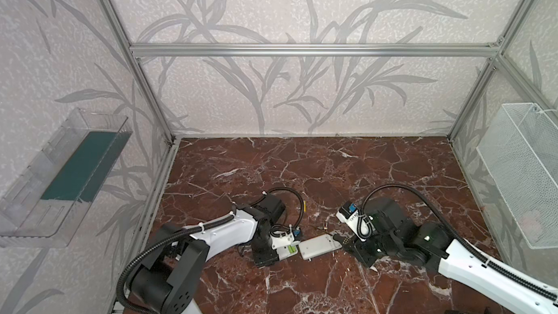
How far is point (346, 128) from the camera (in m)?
1.273
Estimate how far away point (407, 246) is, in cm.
56.6
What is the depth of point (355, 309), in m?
0.822
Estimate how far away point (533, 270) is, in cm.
87.1
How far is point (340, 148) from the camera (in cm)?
121.6
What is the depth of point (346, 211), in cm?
69.1
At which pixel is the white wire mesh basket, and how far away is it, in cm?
(551, 194), 65.1 cm
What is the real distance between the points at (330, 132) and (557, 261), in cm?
83.6
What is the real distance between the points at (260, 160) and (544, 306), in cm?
93.0
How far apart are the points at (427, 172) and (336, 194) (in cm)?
37.0
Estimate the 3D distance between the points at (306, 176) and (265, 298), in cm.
45.2
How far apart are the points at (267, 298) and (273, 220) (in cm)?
24.7
